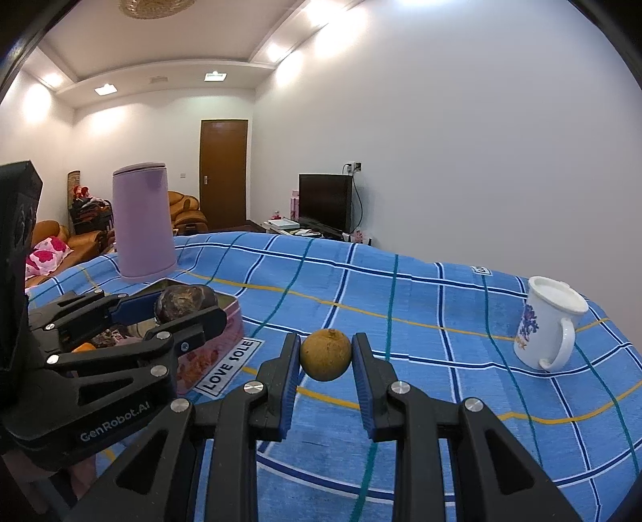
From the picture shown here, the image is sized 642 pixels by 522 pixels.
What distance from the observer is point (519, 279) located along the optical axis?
32.6cm

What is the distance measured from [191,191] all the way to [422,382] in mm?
4472

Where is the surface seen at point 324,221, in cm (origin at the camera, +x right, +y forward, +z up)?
(1.2, 204.7, 46.0)

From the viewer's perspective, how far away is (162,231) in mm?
403

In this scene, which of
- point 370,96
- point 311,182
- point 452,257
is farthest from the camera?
point 311,182

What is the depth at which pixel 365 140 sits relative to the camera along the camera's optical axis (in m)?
1.634

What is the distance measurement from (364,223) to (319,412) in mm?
1739

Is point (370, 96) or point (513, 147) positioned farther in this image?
point (370, 96)

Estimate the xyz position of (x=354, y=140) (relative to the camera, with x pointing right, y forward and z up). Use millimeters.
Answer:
(246, 1732, 1073)

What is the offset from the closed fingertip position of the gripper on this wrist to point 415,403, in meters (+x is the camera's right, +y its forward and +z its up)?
(0.028, -0.062, -0.004)

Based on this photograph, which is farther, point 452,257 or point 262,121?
point 262,121

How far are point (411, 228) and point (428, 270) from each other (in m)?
1.200

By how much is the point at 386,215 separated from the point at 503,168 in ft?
2.879

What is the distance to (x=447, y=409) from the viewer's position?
0.066 m

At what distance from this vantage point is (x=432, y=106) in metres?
1.096

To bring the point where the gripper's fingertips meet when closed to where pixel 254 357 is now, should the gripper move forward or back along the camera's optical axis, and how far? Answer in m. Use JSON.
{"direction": "forward", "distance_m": 0.113}

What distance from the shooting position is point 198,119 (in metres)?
3.247

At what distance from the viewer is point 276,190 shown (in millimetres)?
3143

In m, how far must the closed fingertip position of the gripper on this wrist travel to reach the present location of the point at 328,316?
0.189

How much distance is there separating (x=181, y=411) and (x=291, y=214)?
2.645 m

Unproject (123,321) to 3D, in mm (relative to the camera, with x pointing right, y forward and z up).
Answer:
(-129, 119, -29)

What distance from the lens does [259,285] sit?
0.383m

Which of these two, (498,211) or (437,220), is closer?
(498,211)

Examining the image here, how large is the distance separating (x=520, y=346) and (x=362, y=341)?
0.274 metres

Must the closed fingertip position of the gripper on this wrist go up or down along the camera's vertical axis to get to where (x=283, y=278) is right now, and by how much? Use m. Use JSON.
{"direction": "up", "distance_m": 0.033}

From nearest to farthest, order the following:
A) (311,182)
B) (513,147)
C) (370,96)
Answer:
(513,147) → (370,96) → (311,182)

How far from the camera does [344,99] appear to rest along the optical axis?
1.705 meters
